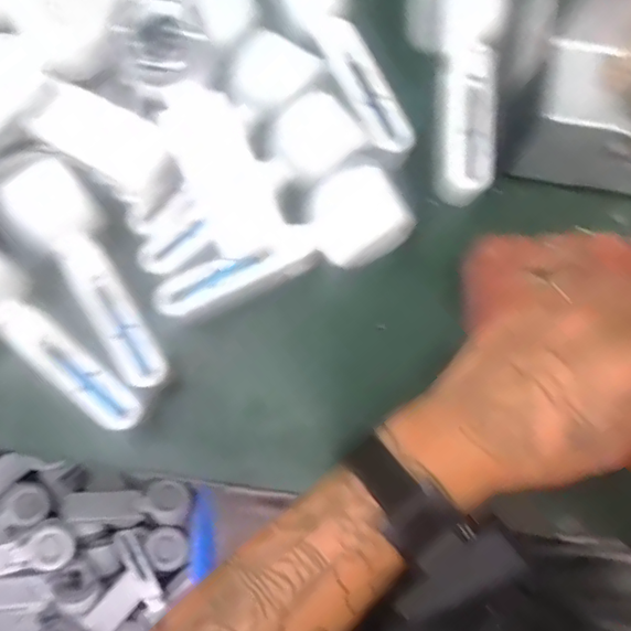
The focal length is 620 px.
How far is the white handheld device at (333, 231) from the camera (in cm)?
40.6
